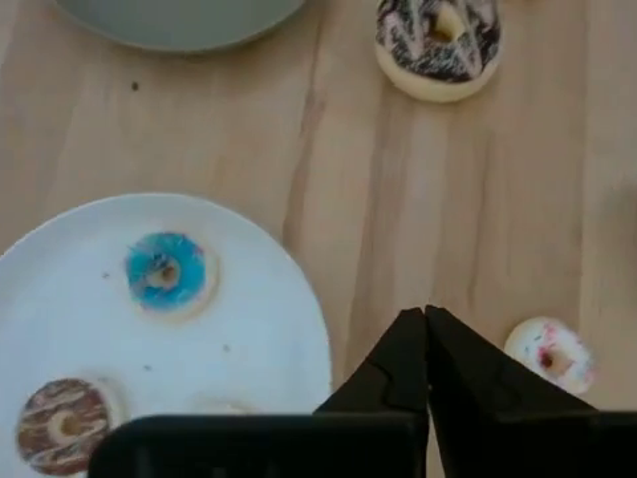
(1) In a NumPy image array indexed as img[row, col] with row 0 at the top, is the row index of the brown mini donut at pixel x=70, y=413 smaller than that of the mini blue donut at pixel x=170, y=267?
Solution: no
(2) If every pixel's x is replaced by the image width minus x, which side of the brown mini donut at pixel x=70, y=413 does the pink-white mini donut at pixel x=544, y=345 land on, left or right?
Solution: left
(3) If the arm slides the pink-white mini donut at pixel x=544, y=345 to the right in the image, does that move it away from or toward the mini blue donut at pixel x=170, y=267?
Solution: away from
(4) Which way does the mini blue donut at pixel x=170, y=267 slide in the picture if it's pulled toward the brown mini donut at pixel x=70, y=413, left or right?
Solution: left
